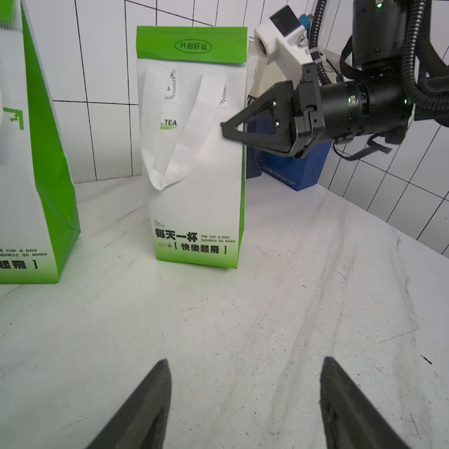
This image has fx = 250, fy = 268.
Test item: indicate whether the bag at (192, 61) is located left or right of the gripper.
left

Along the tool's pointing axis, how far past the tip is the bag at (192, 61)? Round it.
25 cm

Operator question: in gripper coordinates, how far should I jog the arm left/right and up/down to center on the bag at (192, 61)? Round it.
left: 5 cm; up: 11 cm

